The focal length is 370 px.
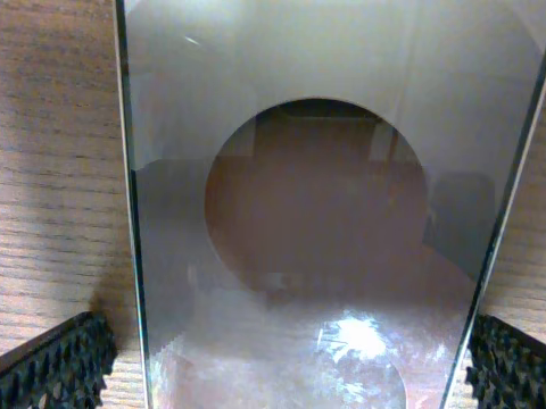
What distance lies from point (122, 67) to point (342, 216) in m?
0.054

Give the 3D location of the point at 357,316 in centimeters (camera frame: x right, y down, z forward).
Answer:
(2.1, 2.7, 8.9)

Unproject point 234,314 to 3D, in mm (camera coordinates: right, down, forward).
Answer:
(-9, 27, 91)

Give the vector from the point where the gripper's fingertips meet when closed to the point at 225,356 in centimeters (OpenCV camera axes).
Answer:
(-1.7, 0.5, 0.0)

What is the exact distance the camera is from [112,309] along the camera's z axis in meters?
0.097

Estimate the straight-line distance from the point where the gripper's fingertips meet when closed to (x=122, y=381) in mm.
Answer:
51

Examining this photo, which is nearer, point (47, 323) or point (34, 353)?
point (34, 353)

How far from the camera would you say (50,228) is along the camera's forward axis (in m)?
0.090

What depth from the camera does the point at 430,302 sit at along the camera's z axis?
0.088 m

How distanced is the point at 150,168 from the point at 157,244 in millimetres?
18

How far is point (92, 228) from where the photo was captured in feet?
0.293

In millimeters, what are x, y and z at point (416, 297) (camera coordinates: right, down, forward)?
(35, 22, 87)

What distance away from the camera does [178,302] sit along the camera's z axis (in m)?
0.091

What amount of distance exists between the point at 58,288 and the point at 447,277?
0.096 metres

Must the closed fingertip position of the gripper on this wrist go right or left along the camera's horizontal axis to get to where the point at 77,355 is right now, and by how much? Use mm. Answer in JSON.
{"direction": "left", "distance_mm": 48}

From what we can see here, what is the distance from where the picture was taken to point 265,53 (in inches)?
2.78

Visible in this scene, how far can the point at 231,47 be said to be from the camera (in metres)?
0.071

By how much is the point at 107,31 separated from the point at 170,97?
17 millimetres

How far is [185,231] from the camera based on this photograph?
8.4 cm

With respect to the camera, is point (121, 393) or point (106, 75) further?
point (121, 393)

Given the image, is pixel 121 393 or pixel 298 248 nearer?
pixel 298 248

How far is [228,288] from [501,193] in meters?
0.066

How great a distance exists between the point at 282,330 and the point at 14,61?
0.082 metres

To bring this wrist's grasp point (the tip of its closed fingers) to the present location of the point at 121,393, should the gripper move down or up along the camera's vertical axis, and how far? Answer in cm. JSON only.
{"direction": "down", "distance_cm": 2.0}

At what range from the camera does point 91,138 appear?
8.2cm
